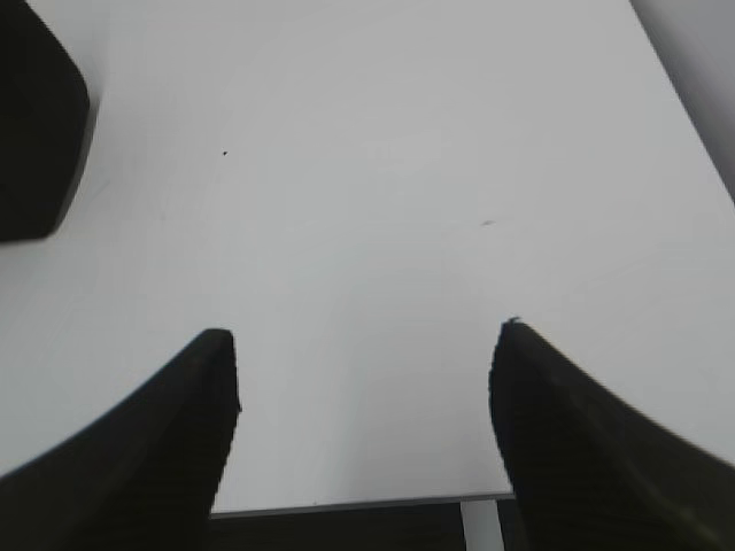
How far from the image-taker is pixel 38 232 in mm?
407

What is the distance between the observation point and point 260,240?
405 mm

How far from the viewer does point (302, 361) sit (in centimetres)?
35.5

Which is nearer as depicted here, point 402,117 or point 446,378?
point 446,378

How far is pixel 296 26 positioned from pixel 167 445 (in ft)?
1.682

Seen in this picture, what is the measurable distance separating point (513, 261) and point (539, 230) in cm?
3.3

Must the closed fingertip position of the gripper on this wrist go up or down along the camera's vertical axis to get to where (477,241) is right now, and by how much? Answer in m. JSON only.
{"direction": "up", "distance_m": 0.035}

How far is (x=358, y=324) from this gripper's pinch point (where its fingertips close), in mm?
247

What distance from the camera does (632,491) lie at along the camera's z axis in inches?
2.56

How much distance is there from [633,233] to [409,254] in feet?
0.513

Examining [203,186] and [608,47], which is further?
[608,47]

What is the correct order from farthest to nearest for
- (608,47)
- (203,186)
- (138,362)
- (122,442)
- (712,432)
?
(608,47) → (203,186) → (138,362) → (712,432) → (122,442)

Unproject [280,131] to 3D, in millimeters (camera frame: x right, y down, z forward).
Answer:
(-73, -101, 463)

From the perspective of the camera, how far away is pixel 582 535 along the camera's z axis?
0.257 feet

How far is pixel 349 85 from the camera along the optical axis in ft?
1.600

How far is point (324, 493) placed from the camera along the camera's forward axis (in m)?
0.313

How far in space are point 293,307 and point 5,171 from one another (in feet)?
0.677

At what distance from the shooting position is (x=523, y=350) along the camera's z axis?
10.4 centimetres

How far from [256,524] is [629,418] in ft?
0.920

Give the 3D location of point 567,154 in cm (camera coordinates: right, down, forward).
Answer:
(15.2, -7.7, 43.5)

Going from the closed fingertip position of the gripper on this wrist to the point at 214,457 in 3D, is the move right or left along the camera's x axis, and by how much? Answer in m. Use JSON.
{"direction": "left", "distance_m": 0.028}

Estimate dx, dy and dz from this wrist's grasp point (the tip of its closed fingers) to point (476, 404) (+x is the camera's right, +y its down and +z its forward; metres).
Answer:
(0.064, 0.064, 0.214)

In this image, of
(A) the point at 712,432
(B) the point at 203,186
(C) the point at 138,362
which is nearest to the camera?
(A) the point at 712,432

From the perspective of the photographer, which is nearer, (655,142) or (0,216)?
(0,216)

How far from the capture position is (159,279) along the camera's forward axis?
0.392 m

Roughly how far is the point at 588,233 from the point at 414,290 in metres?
0.131

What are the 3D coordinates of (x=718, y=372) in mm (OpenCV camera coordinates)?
(208, 70, 340)
